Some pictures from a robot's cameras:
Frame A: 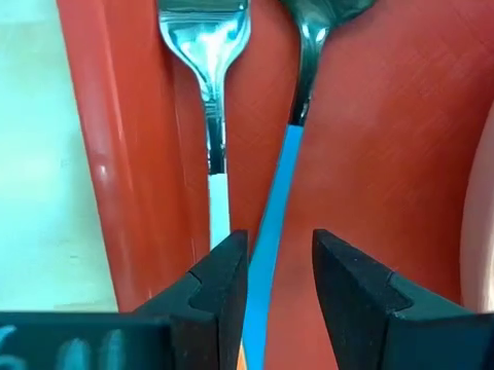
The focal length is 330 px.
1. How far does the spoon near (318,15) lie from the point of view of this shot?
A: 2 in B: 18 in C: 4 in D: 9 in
C: 4 in
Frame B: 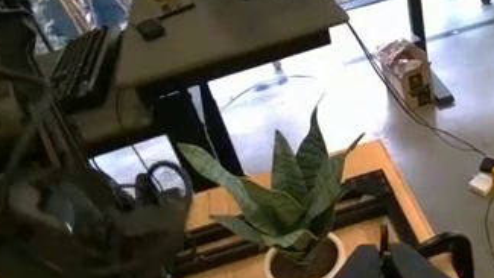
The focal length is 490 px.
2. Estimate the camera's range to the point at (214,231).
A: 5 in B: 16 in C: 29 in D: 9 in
C: 29 in
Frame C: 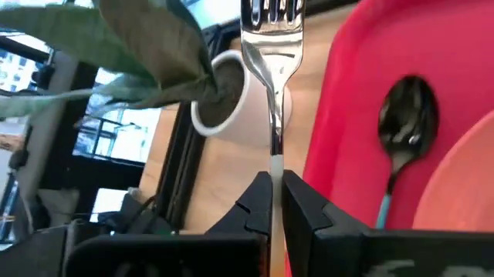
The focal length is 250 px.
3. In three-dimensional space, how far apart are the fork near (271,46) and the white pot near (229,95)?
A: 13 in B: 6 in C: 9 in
B: 6 in
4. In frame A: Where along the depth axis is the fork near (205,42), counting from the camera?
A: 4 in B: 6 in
A: 4 in
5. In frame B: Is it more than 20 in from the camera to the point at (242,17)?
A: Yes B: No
A: Yes
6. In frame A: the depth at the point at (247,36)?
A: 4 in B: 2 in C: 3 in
A: 4 in
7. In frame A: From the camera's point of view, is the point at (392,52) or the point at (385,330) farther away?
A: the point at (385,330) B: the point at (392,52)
B: the point at (392,52)
